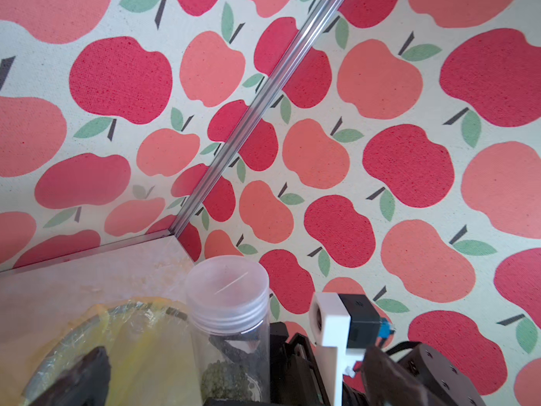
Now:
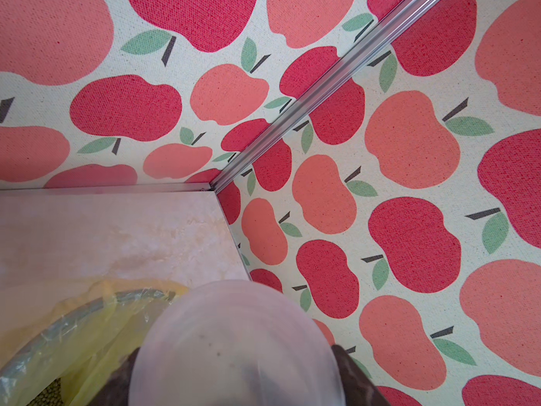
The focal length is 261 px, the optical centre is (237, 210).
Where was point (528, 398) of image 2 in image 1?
[448, 322]
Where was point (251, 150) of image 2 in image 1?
[198, 191]
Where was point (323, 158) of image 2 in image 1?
[257, 183]
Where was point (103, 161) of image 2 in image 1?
[67, 230]
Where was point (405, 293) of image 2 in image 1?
[346, 271]
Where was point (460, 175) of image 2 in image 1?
[353, 170]
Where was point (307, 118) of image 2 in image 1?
[237, 154]
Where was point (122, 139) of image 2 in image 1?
[82, 207]
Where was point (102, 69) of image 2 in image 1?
[59, 154]
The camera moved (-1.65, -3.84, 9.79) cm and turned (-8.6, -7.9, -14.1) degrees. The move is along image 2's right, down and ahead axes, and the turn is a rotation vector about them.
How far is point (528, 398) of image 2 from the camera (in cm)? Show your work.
Same point in image 1: (448, 322)
Lens distortion: small, but non-square pixels can throw off triangulation
Estimated depth: about 44.4 cm
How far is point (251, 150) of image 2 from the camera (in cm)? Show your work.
Same point in image 1: (198, 191)
Lens distortion: small
Without the rotation = (198, 191) rotated by (8.6, 7.9, 14.1) degrees = (244, 147)
Disparity in x = 244 - 251 = -7 px, too small to triangulate
Estimated depth: about 73.9 cm
